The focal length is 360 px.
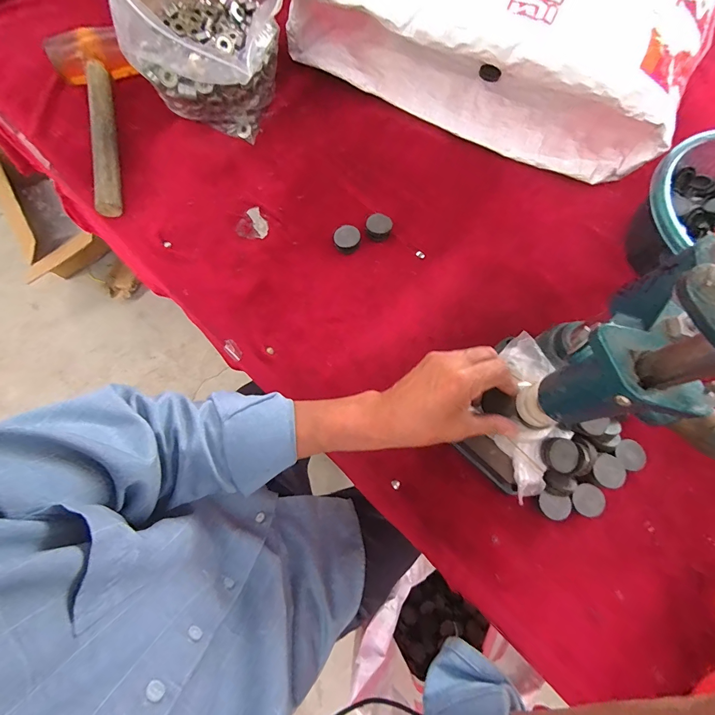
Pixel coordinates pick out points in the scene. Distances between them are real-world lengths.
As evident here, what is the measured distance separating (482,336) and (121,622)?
42.1 centimetres

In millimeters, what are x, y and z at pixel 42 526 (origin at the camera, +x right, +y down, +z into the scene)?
(-179, 97, 204)

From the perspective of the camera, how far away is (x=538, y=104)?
506 mm

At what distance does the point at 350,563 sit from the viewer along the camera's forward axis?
19.74 inches

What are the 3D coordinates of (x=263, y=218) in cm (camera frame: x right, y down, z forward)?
(-12.4, -18.4, 47.5)

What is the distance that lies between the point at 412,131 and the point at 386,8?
0.135 meters

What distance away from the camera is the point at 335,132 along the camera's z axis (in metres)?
0.517

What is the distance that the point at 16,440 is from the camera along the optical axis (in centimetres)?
22.0

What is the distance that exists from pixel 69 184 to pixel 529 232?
67.2 cm

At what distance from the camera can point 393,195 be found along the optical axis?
19.19 inches

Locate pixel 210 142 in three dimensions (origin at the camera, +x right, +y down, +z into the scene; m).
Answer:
(-0.208, -0.304, 0.506)

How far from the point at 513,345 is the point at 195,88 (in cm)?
48.8

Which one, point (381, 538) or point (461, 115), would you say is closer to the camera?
point (461, 115)

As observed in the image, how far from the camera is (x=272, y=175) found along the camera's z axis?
492 mm

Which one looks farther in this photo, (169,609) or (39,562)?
(169,609)

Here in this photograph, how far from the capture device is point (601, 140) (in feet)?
1.680

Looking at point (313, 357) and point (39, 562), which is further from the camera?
point (313, 357)

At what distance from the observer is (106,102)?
488mm

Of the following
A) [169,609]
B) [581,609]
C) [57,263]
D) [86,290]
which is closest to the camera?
[169,609]

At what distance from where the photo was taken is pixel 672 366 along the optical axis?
0.601 ft

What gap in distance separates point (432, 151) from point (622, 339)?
40.4 cm

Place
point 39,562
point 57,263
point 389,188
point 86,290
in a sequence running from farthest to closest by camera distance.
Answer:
point 86,290
point 57,263
point 389,188
point 39,562

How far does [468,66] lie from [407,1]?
0.452 feet
